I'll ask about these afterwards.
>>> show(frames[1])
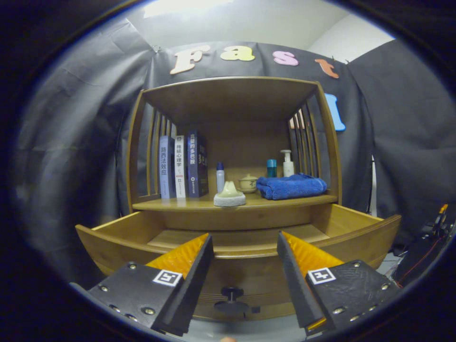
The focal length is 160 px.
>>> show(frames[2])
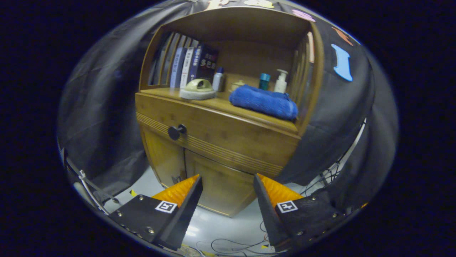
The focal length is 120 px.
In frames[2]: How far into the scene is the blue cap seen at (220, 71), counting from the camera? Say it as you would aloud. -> forty-six centimetres
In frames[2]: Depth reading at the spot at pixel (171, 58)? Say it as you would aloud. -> thirty-nine centimetres
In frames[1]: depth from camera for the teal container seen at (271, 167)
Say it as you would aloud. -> sixty centimetres
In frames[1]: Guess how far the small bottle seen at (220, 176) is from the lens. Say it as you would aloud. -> sixty-one centimetres
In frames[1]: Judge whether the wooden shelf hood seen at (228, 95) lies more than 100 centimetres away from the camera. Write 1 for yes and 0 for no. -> 0
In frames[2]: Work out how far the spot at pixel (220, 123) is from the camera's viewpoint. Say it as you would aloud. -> twenty-five centimetres
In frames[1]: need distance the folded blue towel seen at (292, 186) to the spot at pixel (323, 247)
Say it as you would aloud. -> twenty-six centimetres
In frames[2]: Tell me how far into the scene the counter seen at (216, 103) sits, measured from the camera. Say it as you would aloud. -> twenty-eight centimetres
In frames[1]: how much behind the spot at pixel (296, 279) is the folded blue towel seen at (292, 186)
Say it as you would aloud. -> thirty-one centimetres
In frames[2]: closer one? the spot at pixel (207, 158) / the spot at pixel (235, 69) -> the spot at pixel (207, 158)
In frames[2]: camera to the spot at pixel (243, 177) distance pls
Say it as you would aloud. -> thirty-one centimetres
